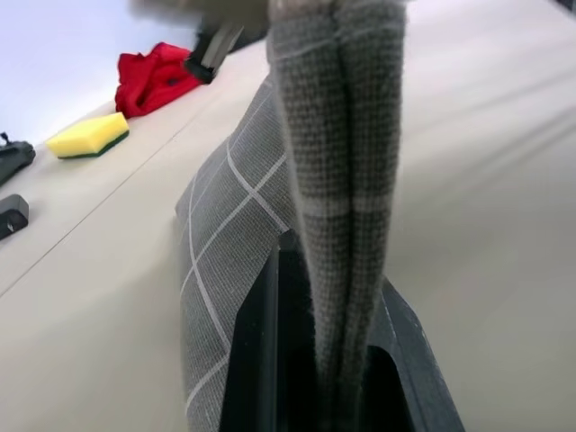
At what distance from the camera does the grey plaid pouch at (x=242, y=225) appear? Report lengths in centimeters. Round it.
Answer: 12 cm, roughly.
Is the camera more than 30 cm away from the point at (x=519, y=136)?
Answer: nope
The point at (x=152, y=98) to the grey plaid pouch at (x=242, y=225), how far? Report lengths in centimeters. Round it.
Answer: Estimated: 53 cm.
